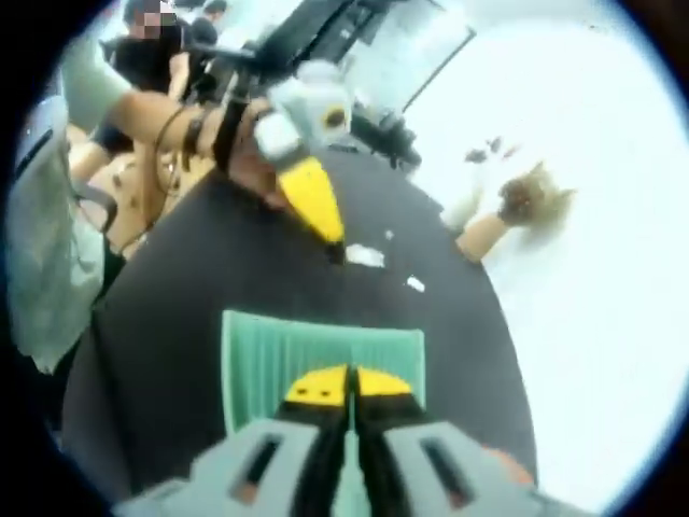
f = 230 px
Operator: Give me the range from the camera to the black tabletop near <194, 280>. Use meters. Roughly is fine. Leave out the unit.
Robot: 0.15
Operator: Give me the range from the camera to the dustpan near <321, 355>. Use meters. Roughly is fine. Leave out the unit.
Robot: 0.11
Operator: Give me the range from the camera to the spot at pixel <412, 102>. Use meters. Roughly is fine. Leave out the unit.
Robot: 1.93
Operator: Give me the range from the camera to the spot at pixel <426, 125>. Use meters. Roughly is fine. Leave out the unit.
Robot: 1.43
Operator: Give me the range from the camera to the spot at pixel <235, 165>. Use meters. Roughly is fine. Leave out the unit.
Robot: 0.19
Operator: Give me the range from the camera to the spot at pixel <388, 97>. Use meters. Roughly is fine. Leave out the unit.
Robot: 1.93
